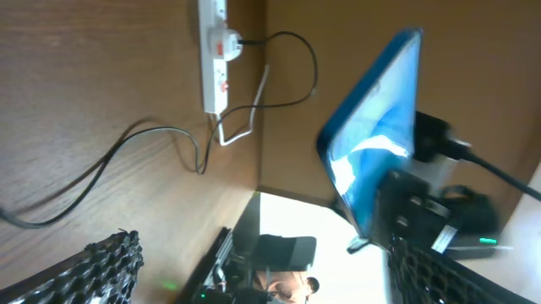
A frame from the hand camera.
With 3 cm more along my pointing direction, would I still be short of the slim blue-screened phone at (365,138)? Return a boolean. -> true
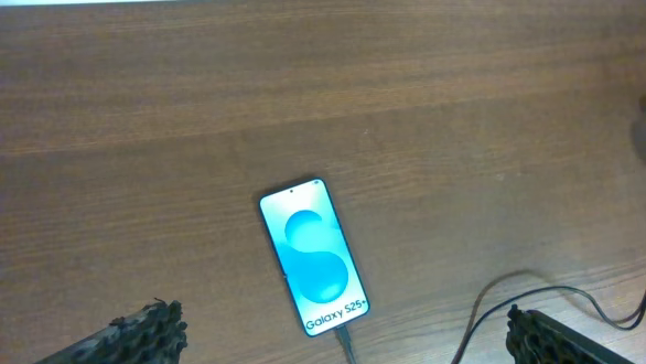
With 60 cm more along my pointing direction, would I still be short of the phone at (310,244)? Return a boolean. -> false
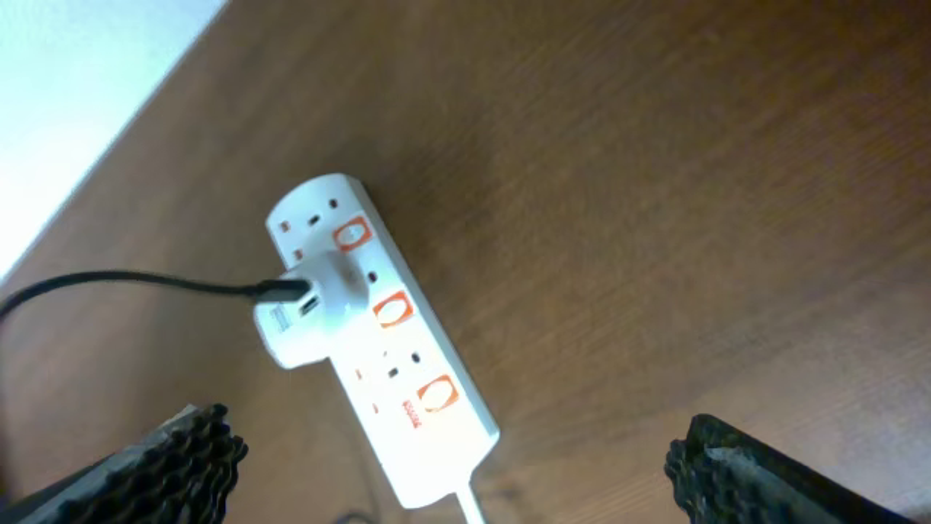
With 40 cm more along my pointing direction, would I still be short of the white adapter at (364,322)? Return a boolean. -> false
